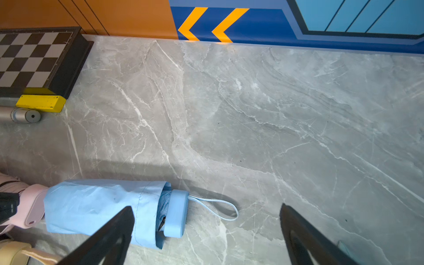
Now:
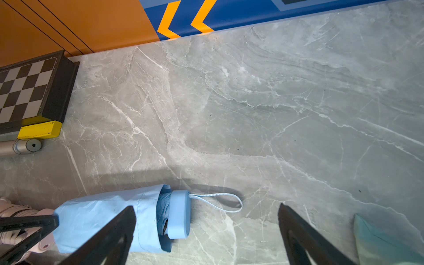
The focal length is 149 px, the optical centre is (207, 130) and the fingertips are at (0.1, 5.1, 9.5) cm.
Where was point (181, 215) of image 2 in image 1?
[179, 214]
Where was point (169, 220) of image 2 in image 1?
[167, 217]
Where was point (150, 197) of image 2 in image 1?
[153, 192]
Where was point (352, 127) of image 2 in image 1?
[347, 161]
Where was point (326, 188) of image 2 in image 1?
[316, 212]
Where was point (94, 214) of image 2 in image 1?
[92, 200]
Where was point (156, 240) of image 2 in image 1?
[152, 235]
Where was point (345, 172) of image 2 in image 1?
[336, 201]
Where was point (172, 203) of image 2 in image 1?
[171, 202]
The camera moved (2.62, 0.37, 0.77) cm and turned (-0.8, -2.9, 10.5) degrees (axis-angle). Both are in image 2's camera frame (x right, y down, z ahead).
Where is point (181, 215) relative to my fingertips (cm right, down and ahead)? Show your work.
Match in image 1: (179, 214)
Lens distortion: small
Without the rotation = (179, 214) rotated by (0.8, 2.9, -10.5) degrees = (202, 214)
Disparity in x = 202 - 181 = 21 px
Pixels from centre = 202 - 207 = -5 px
Depth = (focal length · move right - pixels from centre · move ahead) / disparity = (149 · 2.62 - (-5) · 0.77) / 21 = (390.38 - (-3.85)) / 21 = 394.23 / 21 = 18.8 cm
Right of the camera ≈ -3.4 cm
Down from the camera ≈ 10.0 cm
Offset = (right, down, depth) - fingertips = (-3.4, 10.0, 18.8) - (0.1, 5.1, 9.5) = (-3.5, 4.9, 9.3) cm
Would closing now pinch that exact spot? no
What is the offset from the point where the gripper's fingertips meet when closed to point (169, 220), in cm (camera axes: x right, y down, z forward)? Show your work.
Match in image 1: (167, 217)
Lens distortion: small
Without the rotation = (167, 217) rotated by (0.8, 2.9, -10.5) degrees = (191, 218)
Disparity in x = 191 - 169 = 22 px
Pixels from centre = 191 - 207 = -16 px
Depth = (focal length · move right - pixels from centre · move ahead) / disparity = (149 · 2.62 - (-16) · 0.77) / 22 = (390.38 - (-12.32)) / 22 = 402.7 / 22 = 18.3 cm
Right of the camera ≈ -4.7 cm
Down from the camera ≈ 10.3 cm
Offset = (right, down, depth) - fingertips = (-4.7, 10.3, 18.3) - (0.1, 5.1, 9.5) = (-4.8, 5.2, 8.8) cm
Would closing now pinch that exact spot? no
